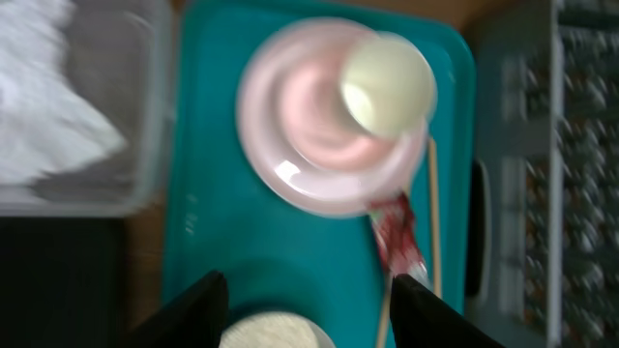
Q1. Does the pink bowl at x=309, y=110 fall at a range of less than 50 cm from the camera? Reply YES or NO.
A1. YES

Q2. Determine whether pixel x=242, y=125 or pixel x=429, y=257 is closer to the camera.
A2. pixel x=242, y=125

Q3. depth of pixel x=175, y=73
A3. about 28.3 cm

